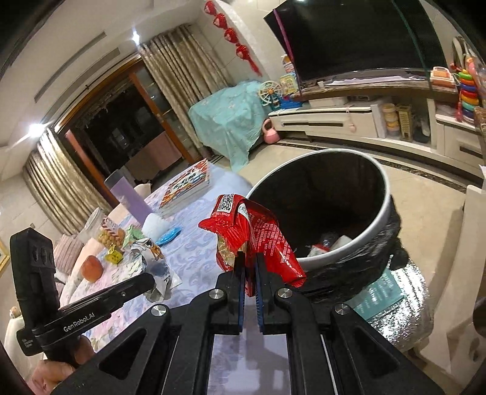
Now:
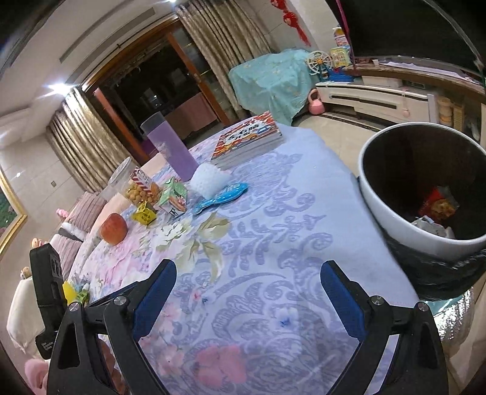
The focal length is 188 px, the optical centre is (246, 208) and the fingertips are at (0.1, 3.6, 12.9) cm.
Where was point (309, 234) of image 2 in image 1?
[204, 262]
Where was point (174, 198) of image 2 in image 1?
[133, 242]
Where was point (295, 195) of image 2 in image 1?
[203, 235]
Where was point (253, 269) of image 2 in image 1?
[175, 287]
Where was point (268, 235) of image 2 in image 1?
[184, 264]
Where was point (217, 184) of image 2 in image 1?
[160, 230]
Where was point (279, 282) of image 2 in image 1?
[189, 294]
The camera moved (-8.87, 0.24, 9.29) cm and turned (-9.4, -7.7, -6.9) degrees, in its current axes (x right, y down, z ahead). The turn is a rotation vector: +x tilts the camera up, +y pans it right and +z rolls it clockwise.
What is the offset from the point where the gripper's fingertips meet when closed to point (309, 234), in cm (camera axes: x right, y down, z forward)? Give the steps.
Match in image 1: (204, 262)
Lens distortion: too large to triangulate
Estimated depth ≈ 17.3 cm
Right of the camera ≈ 6.1 cm
Down from the camera ≈ 2.5 cm
From the fingertips = (right, down, depth) − fingertips = (6.1, 2.5, 17.3) − (0.1, 3.6, 12.9) = (6.0, -1.1, 4.4) cm
Between the fingers? no
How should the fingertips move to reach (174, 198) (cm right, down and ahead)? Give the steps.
Match in image 1: (133, 242)
Lens distortion: too large to triangulate
Estimated depth ≈ 34.3 cm
Right of the camera ≈ -13.9 cm
Down from the camera ≈ -1.9 cm
From the fingertips = (right, down, depth) − fingertips = (-13.9, -1.9, 34.3) − (0.1, 3.6, 12.9) = (-14.0, -5.5, 21.4) cm
Between the fingers? no
